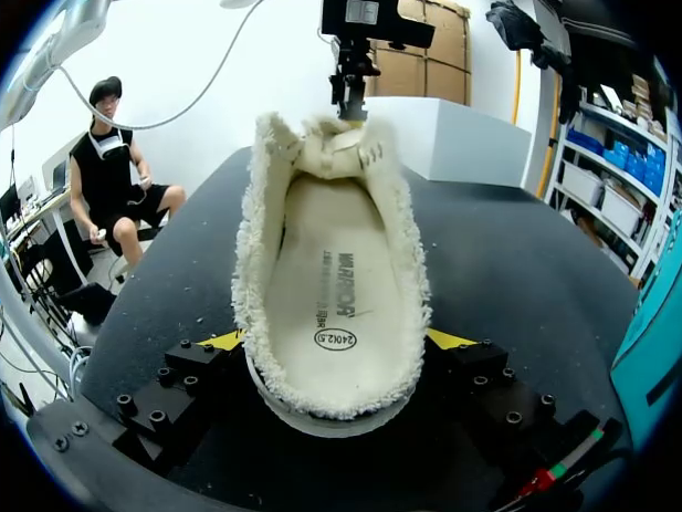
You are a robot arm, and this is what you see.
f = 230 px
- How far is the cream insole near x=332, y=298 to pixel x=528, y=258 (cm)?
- 22.0 centimeters
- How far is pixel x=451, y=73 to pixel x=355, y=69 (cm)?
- 162.2 centimeters
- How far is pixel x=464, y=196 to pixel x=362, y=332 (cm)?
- 31.0 centimeters
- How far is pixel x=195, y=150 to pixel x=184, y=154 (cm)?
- 9.2 centimeters
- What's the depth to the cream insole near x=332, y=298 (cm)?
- 11.1 centimeters
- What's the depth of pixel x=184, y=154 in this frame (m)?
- 1.213 meters
